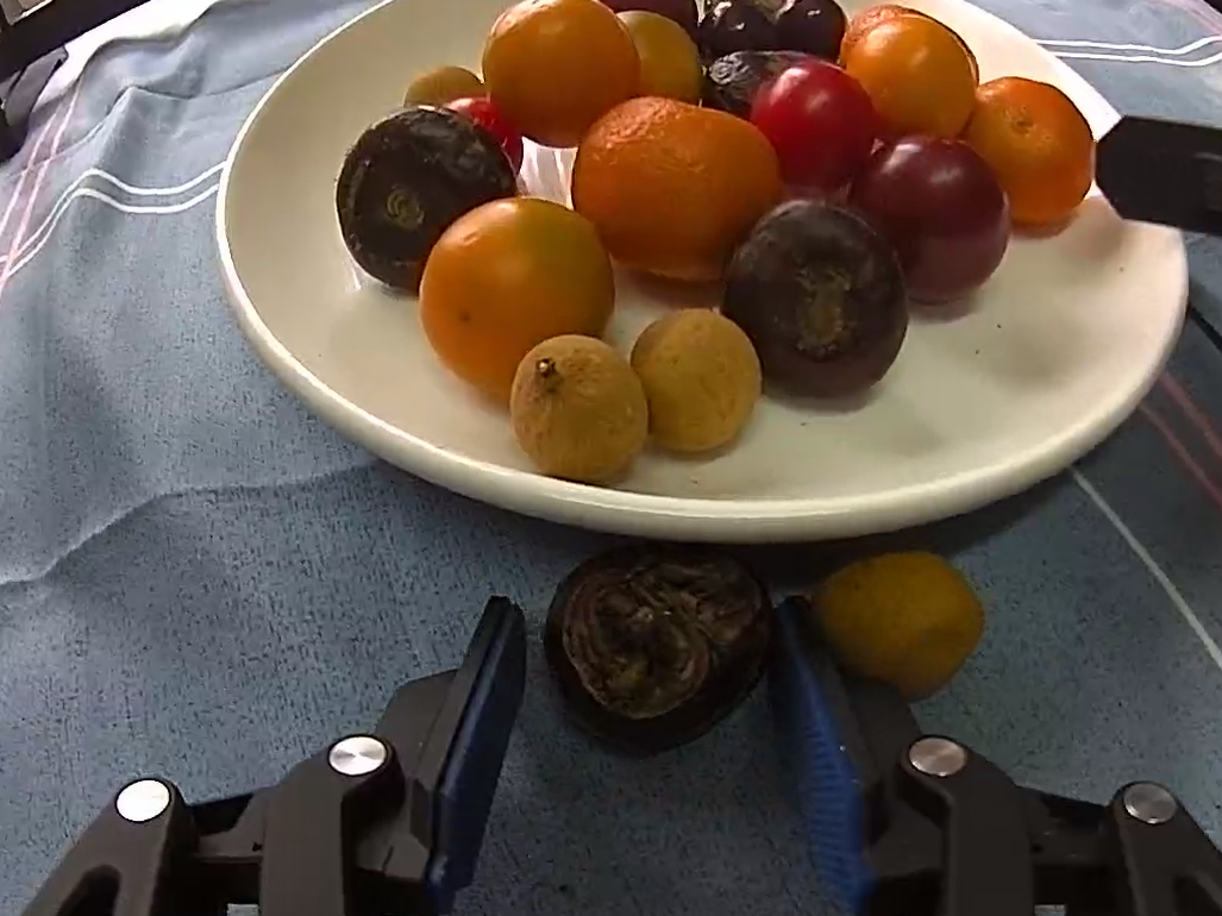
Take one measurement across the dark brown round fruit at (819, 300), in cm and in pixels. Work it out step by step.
Physical size ≈ 3.8 cm
Edges: (768, 214), (870, 386)
Apparent size = √((870 - 768)² + (386 - 214)²) = 200 px
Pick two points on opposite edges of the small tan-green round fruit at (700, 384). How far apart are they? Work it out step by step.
Physical size ≈ 2.5 cm
Edges: (681, 310), (718, 448)
Apparent size = √((718 - 681)² + (448 - 310)²) = 143 px
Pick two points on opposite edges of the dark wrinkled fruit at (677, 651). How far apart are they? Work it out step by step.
Physical size ≈ 3.5 cm
Edges: (543, 637), (764, 661)
Apparent size = √((764 - 543)² + (661 - 637)²) = 222 px
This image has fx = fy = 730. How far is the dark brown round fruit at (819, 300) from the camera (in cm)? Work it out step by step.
Distance from the camera = focal length × physical size / apparent size = 730 × 3.8 / 200 = 13.9 cm
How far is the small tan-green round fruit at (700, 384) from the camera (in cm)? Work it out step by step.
Distance from the camera = focal length × physical size / apparent size = 730 × 2.5 / 143 = 12.8 cm
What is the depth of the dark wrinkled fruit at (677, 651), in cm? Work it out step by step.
Distance from the camera = focal length × physical size / apparent size = 730 × 3.5 / 222 = 11.5 cm
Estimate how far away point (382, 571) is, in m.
0.132
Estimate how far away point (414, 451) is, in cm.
10.7
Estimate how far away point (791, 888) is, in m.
0.101
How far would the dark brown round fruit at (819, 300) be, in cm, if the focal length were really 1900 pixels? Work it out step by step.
Distance from the camera = focal length × physical size / apparent size = 1900 × 3.8 / 200 = 36.1 cm
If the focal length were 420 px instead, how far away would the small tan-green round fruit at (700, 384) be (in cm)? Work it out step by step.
Distance from the camera = focal length × physical size / apparent size = 420 × 2.5 / 143 = 7.3 cm
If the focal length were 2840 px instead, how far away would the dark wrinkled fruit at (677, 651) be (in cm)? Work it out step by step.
Distance from the camera = focal length × physical size / apparent size = 2840 × 3.5 / 222 = 44.8 cm
